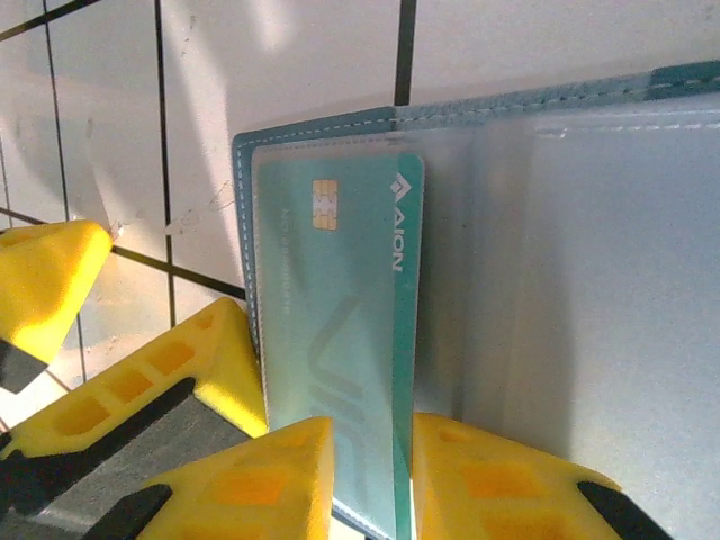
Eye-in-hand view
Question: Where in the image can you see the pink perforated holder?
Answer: I don't see a pink perforated holder.

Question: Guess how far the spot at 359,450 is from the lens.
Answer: 0.097m

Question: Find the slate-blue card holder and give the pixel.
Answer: 585,281

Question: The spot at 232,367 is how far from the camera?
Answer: 0.117m

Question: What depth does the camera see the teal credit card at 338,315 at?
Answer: 0.093m

